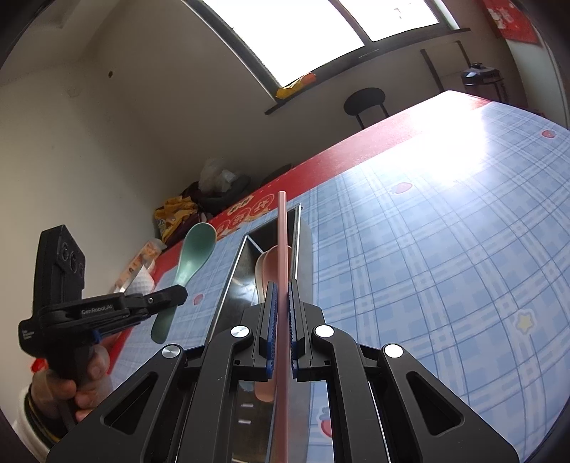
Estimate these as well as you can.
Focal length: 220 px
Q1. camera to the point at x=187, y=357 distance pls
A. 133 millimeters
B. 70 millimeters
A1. B

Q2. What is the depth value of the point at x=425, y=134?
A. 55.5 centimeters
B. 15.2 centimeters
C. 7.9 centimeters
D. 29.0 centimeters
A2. D

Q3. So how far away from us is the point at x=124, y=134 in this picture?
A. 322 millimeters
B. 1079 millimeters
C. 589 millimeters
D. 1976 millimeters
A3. B

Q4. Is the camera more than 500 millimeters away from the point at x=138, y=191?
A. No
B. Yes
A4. B

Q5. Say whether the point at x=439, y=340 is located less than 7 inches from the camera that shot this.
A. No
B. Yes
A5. B

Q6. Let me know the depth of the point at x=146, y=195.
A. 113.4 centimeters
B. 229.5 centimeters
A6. A

